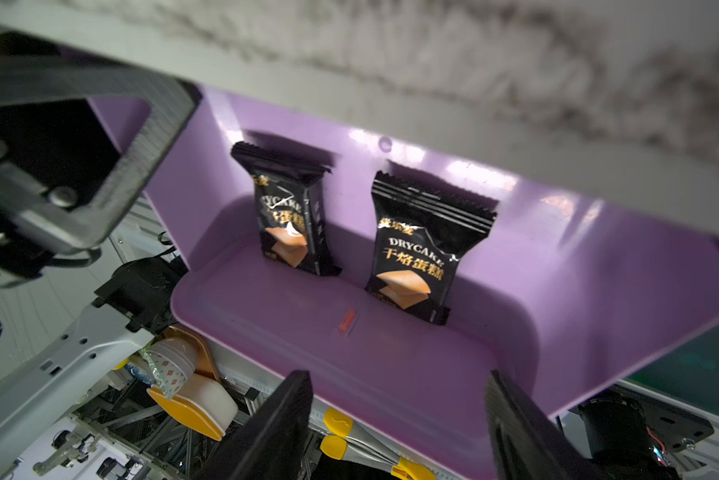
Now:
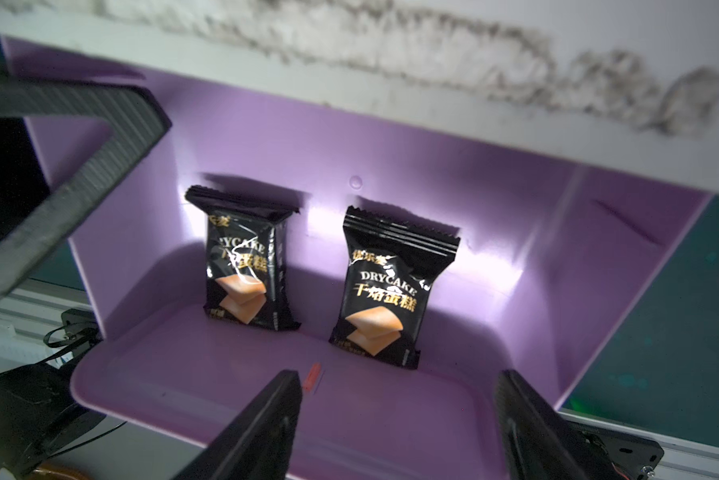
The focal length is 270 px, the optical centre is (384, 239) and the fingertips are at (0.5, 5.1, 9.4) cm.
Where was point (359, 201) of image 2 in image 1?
[389, 165]
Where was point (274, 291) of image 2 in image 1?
[313, 245]
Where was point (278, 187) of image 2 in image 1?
[312, 147]
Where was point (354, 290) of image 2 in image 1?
[383, 253]
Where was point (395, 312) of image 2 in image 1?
[422, 277]
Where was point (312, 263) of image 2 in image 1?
[347, 220]
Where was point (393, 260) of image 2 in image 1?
[421, 231]
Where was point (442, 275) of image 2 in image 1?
[473, 248]
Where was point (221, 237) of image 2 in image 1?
[263, 195]
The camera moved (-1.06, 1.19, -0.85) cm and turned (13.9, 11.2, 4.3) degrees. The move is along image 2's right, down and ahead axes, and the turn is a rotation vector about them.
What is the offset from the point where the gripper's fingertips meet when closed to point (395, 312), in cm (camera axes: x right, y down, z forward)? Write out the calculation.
Match in image 1: (422, 277)
Lens distortion: small, but non-square pixels can throw off triangulation
Estimated depth ≈ 15.4 cm
Right of the camera ≈ 0.6 cm
Down from the camera ≈ 3.9 cm
Offset = (right, down, depth) - fingertips = (0.6, 3.9, 15.4) - (0.5, 5.1, 9.4) = (0.1, -1.2, 6.0) cm
Between the fingers? no
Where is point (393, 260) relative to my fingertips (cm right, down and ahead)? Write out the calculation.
Match in image 1: (421, 231)
Lens distortion: small, but non-square pixels can throw off triangulation
Estimated depth ≈ 14.5 cm
Right of the camera = (x - centre x) * depth / focal length = (393 - 384) * 14.5 / 270 = 0.5 cm
Down from the camera = (y - centre y) * depth / focal length = (260 - 239) * 14.5 / 270 = 1.1 cm
Offset = (right, down, depth) - fingertips = (0.5, 1.1, 14.5) - (0.5, 5.1, 9.4) = (0.0, -4.0, 5.1) cm
Between the fingers? no
